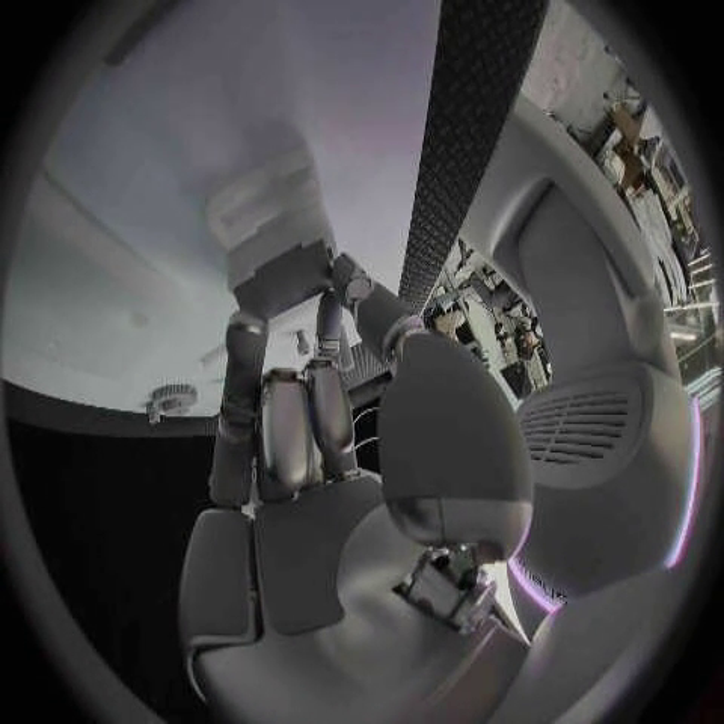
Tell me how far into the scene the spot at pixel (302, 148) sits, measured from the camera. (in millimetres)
73 mm
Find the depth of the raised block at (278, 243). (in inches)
4.0 in
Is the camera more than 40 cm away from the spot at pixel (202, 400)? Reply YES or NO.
NO
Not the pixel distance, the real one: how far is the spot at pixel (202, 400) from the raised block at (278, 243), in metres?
0.273 m
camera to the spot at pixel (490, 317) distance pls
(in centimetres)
267.8 cm
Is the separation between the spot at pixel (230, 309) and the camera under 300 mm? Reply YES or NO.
YES
